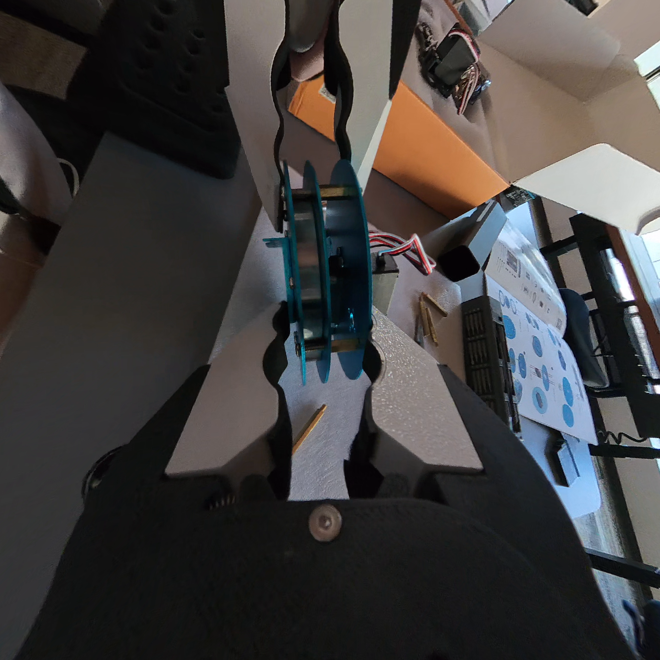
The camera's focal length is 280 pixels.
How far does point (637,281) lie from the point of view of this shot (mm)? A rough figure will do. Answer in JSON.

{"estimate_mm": 983}

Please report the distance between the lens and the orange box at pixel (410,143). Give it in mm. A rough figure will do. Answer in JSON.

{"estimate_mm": 311}

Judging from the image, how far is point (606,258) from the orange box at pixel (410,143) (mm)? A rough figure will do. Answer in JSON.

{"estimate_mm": 1396}

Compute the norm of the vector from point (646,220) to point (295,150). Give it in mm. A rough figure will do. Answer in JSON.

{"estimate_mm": 539}

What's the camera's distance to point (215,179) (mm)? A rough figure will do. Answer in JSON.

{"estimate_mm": 218}

